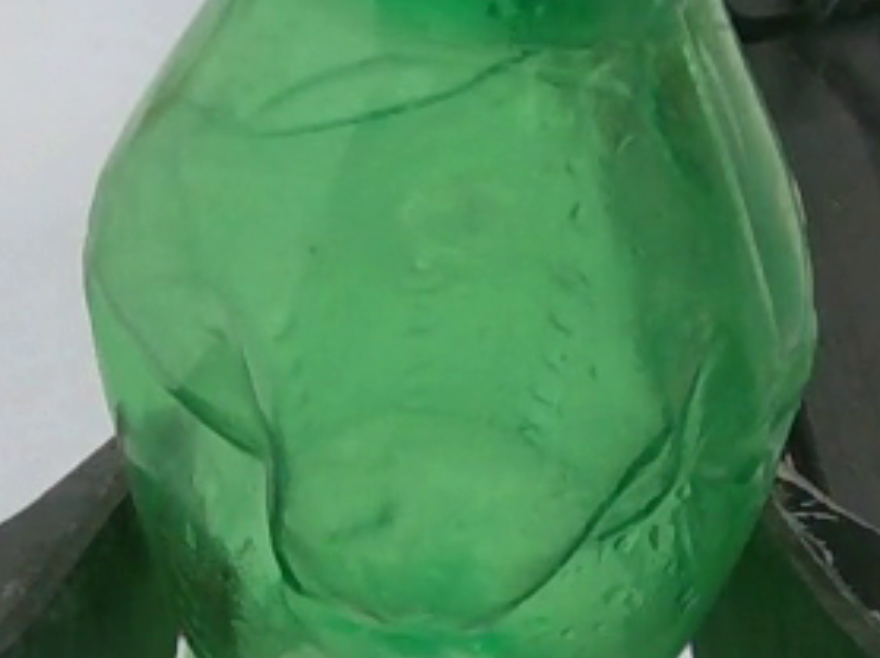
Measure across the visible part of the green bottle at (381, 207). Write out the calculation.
Physical span ≈ 5.4 cm
Edge pixels: (97, 201), (800, 218)
Apparent span = √((800 - 97)² + (218 - 201)²) = 703 px
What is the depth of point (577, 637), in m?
0.10
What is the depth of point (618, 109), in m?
0.08
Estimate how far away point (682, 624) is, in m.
0.11
